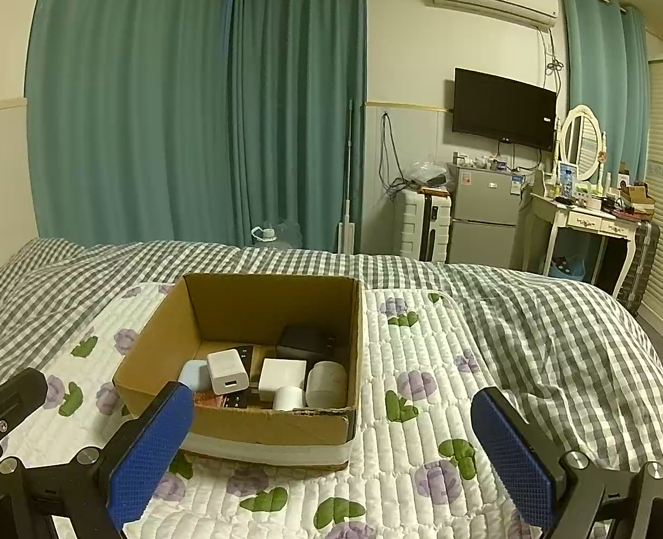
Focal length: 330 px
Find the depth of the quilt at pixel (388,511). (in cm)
Roughly 22.9 cm.
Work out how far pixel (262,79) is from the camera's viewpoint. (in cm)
Roughly 199.4 cm.
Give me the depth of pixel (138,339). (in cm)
Roughly 28.6 cm.
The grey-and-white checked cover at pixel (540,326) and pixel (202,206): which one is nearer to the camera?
The grey-and-white checked cover at pixel (540,326).
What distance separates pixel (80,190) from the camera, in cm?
Roughly 94.6 cm.
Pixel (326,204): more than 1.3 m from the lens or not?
Yes.
